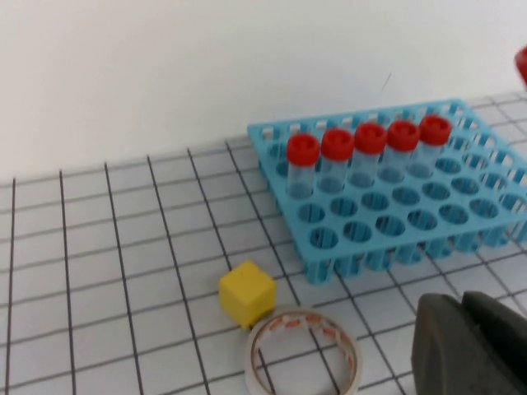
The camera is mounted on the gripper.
Q1. What gripper opening do I need for the yellow cube at [248, 290]?
A1. ~2.0 inches

Q2. Please work out how wide the red cap at [302, 146] is.
A2. ~1.1 inches

Q3. Please tell me the depth of the tape roll at [286, 318] as seen from the camera.
A3. ~17.2 inches

